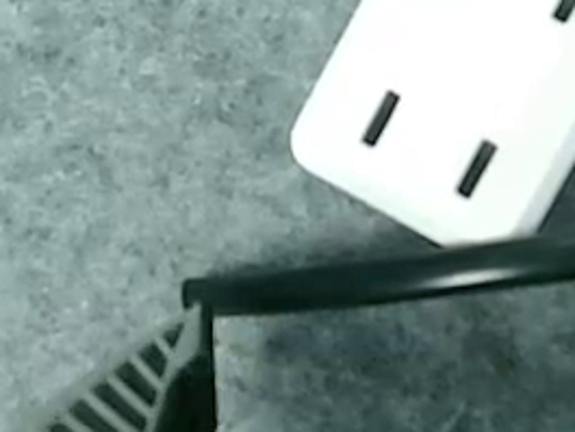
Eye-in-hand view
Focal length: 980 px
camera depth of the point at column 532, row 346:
5.0 inches.
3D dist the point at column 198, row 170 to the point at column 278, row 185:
0.5 inches.
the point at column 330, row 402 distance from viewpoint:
5.2 inches.
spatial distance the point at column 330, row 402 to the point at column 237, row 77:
1.8 inches.
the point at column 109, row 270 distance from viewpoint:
5.4 inches.
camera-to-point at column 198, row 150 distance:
5.3 inches.
